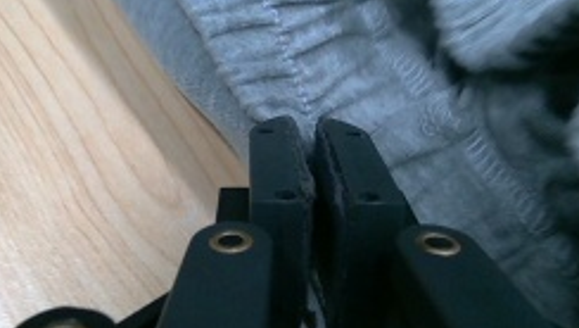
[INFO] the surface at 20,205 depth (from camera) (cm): 11.7
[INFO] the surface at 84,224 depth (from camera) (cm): 11.8
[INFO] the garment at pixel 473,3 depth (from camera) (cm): 14.2
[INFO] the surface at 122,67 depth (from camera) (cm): 13.7
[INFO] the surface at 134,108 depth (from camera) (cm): 13.2
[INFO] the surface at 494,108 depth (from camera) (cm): 14.1
